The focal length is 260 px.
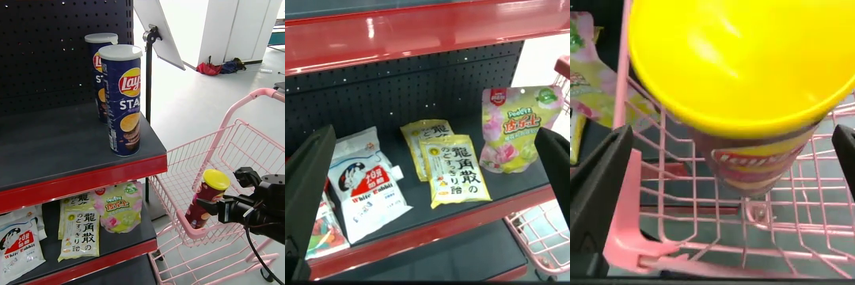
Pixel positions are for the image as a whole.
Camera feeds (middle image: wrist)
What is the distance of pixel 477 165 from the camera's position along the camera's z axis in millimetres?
616

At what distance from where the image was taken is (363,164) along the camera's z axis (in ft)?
1.854

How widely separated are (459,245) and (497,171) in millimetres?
406

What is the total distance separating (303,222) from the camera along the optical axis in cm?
9.2

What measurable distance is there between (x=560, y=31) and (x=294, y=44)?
0.831 ft

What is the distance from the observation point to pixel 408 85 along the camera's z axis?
641mm

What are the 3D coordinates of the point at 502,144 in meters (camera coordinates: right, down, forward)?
(0.163, 0.005, 0.575)

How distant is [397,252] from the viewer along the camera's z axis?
0.520m

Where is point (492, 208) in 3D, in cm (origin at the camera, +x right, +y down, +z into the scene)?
(14.4, 14.8, 58.0)

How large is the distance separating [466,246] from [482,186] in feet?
1.365

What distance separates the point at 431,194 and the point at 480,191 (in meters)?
0.111

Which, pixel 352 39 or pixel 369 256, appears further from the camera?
pixel 369 256

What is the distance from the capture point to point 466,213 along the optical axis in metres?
0.558

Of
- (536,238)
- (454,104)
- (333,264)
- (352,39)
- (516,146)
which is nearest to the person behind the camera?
(352,39)

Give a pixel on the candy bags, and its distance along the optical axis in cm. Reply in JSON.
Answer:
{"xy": [459, 165], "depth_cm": 60.6}

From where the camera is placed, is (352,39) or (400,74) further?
(400,74)

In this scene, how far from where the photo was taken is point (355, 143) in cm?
59.5

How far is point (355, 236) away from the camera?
495mm
